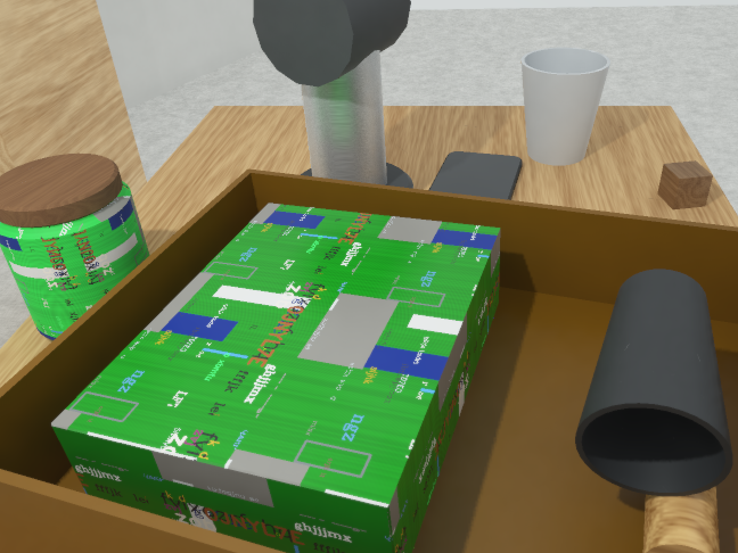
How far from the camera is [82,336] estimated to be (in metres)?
0.389

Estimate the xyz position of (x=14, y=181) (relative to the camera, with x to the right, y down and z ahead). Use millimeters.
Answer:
(-235, -63, 460)

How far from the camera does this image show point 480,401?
1.360 feet

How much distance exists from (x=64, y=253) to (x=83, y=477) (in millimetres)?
154

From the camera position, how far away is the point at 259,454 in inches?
12.16

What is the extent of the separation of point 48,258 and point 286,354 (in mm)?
187

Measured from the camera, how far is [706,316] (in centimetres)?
33.5

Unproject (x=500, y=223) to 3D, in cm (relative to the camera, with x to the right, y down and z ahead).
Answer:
(9.4, -3.8, 47.9)

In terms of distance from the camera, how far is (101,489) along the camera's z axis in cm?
35.8

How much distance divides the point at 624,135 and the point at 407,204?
0.352 m

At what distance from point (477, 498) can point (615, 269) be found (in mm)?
201

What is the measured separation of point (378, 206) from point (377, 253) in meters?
0.078

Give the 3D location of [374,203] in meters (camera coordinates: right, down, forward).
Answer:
(0.004, -0.055, 0.508)

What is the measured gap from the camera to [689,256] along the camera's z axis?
44.2cm

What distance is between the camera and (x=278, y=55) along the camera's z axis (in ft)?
1.650

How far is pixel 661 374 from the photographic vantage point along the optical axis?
29.1 centimetres

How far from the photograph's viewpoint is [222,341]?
1.242ft
